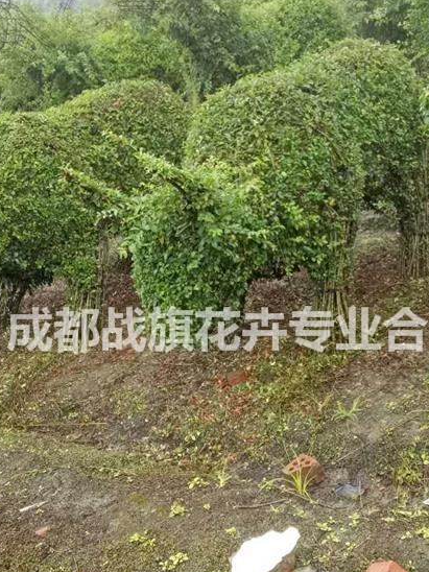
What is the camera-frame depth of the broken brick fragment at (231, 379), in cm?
747.7
